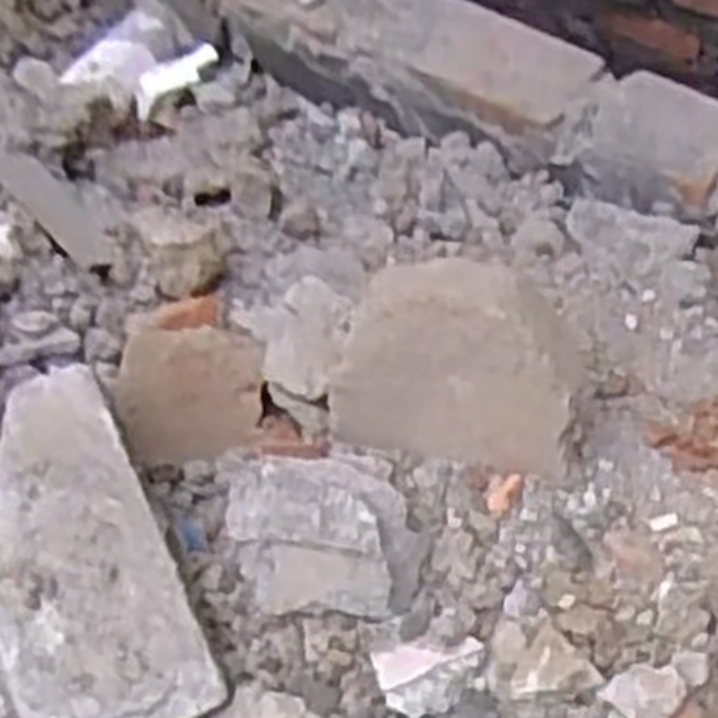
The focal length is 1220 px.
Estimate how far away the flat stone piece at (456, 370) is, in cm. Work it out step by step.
Endpoints: (343, 346), (584, 392)
Physical size ≈ 14.5 cm
Apparent size = √((584 - 343)² + (392 - 346)²) = 245 px
Distance = focal length · physical size / apparent size = 1220 · 14.5 / 245 = 72.2 cm
